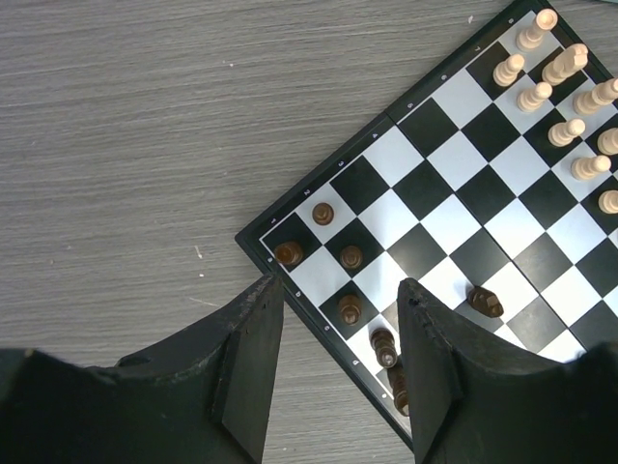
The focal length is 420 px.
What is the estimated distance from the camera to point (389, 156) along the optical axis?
29.5 centimetres

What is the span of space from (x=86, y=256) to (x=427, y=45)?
305 millimetres

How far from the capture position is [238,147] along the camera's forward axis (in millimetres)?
323

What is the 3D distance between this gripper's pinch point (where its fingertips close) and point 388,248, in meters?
0.152

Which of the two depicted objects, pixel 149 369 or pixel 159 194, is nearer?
pixel 149 369

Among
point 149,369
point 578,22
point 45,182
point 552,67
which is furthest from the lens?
point 45,182

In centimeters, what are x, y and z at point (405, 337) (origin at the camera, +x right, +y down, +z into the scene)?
(2.9, 3.2, 12.3)

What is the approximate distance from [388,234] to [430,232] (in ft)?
0.097

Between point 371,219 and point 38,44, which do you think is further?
point 38,44

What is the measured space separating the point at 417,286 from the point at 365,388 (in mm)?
193

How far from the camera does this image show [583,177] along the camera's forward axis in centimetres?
27.3

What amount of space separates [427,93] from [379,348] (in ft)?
0.601

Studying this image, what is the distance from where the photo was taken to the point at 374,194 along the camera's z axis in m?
0.295

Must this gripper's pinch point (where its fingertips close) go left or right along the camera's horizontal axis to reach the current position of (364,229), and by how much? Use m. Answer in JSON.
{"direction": "right", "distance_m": 0.029}

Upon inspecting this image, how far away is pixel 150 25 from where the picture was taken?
331 millimetres

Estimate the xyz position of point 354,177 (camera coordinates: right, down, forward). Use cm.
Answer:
(3.4, -3.9, 29.7)

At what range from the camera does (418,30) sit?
1.014 feet

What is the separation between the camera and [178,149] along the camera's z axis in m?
0.328

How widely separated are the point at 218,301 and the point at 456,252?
18.0 centimetres

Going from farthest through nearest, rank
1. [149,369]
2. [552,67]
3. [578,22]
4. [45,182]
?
[45,182] > [578,22] > [552,67] > [149,369]

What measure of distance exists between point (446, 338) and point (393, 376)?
8.65 inches

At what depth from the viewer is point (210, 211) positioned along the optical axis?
1.064ft

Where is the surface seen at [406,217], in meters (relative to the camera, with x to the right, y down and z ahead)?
(0.070, -0.011, 0.293)

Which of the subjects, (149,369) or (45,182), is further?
(45,182)

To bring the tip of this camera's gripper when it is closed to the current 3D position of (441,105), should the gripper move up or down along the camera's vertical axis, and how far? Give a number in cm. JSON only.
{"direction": "up", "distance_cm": 10.9}

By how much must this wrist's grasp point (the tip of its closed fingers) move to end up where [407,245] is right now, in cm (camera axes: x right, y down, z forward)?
(6.0, -0.9, 14.3)

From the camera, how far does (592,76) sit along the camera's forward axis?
27.9 centimetres
